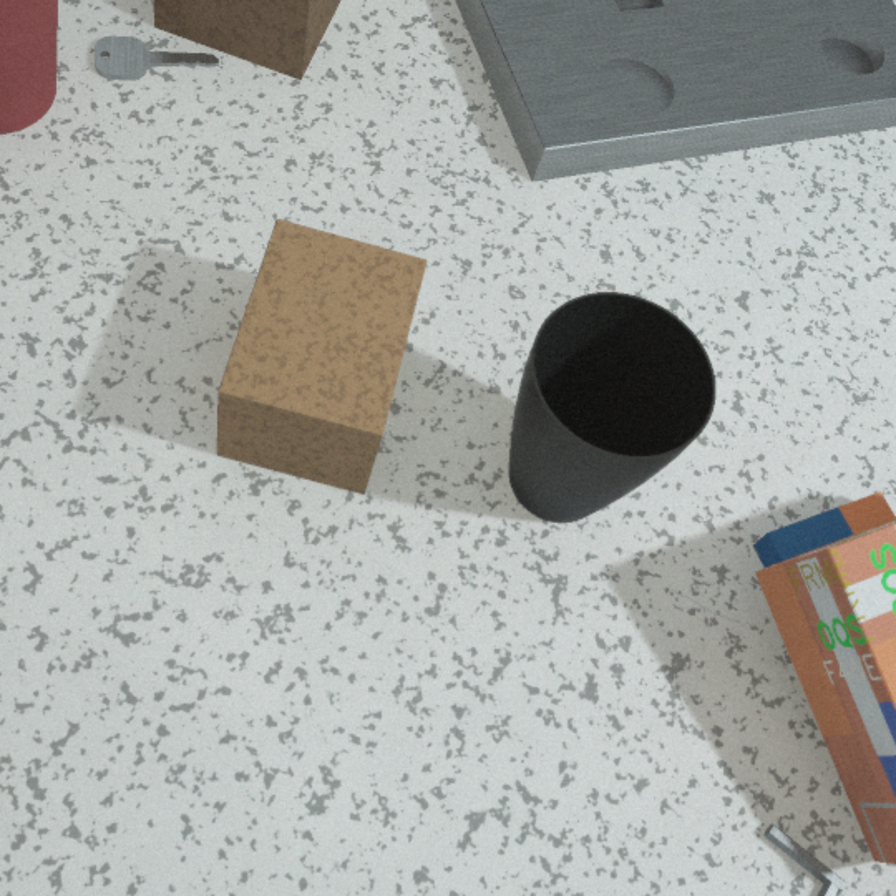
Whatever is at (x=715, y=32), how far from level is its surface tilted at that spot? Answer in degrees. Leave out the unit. 0
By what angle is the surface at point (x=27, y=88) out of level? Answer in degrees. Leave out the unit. 83
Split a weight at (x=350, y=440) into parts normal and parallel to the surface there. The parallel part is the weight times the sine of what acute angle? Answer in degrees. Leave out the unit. 90
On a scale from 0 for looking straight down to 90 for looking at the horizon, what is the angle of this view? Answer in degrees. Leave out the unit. 28
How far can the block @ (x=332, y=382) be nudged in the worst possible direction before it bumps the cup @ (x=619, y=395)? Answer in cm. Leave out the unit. 4.1
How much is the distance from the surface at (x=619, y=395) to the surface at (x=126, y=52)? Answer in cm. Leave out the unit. 25.9
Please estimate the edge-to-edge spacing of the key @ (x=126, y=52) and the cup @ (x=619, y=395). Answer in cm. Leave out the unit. 21.1
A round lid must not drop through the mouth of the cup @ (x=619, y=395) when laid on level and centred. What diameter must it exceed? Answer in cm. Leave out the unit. 6.0
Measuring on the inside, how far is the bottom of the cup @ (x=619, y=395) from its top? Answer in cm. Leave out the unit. 7.9
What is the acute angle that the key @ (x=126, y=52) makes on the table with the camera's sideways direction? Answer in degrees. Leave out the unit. 7
